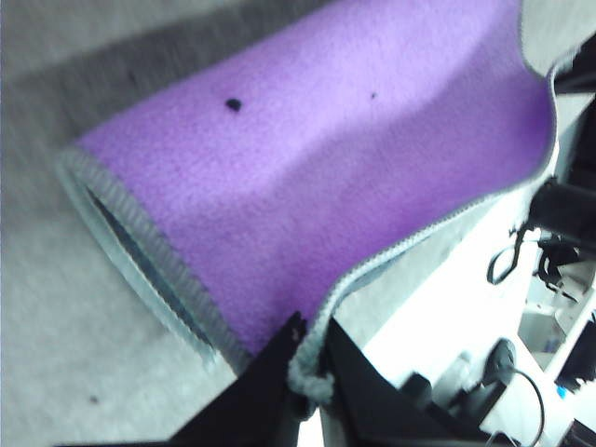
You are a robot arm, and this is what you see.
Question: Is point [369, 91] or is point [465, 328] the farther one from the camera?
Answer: Point [465, 328]

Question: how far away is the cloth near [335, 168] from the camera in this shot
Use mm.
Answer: 175 mm

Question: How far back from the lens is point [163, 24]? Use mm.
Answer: 125 mm

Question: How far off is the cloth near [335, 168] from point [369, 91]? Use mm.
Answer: 39 mm

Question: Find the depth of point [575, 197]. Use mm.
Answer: 482 mm

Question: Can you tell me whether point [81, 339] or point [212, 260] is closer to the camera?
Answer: Point [212, 260]

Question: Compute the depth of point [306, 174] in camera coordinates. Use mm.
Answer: 165 mm

